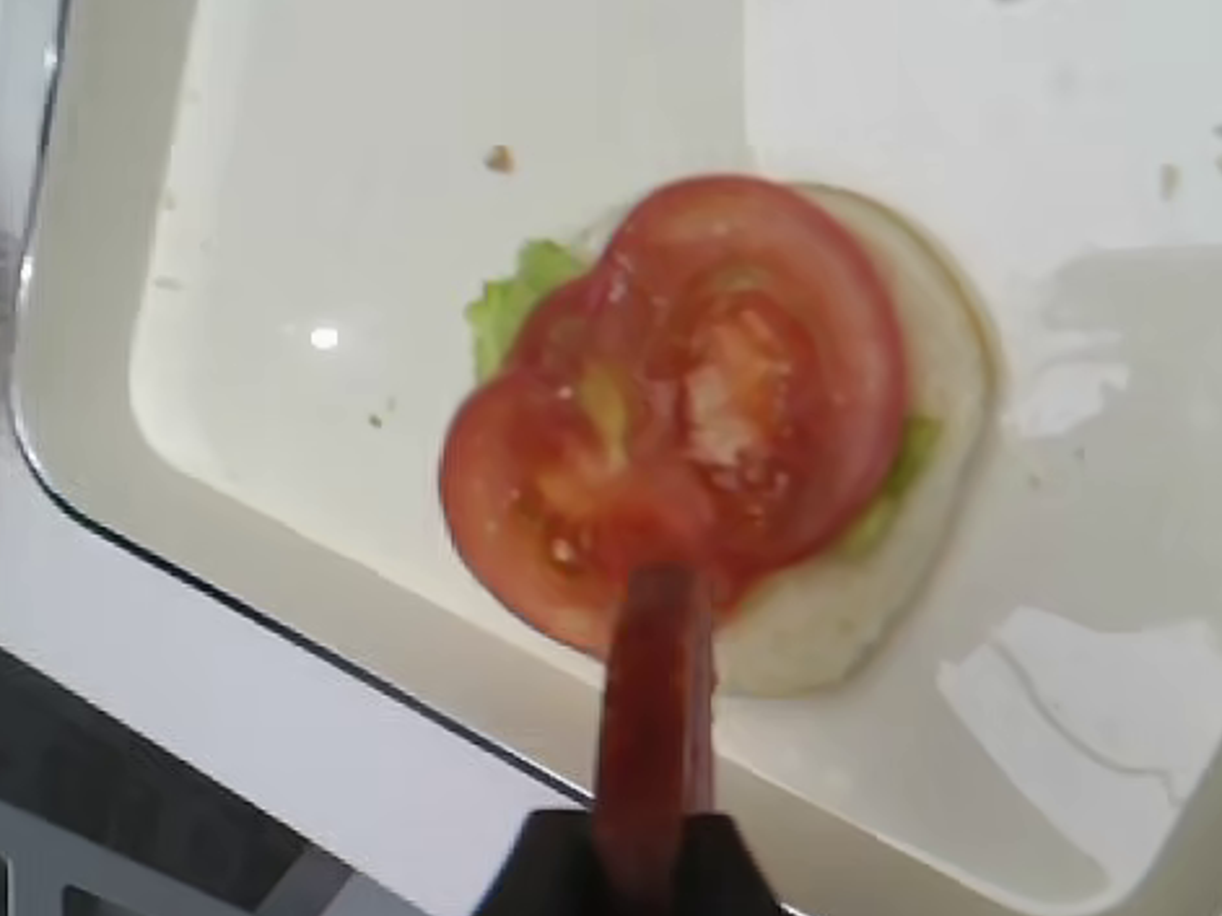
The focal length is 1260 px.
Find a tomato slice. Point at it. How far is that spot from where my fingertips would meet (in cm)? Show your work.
Where the fingertips would meet: at (632, 912), depth ≈ 11.9 cm
Tomato slice: at (694, 408), depth ≈ 20.8 cm
Ahead = object depth - fingertip depth = 20.8 - 11.9 = 8.9 cm
Right of the fingertips ≈ 1.0 cm
Down from the fingertips ≈ -5.8 cm
Straight-line distance = √(ahead² + right² + down²) = √(8.9² + 1.0² + (-5.8)²) = 10.7 cm
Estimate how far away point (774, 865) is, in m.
0.229
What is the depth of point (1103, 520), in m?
0.210
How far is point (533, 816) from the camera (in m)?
0.118
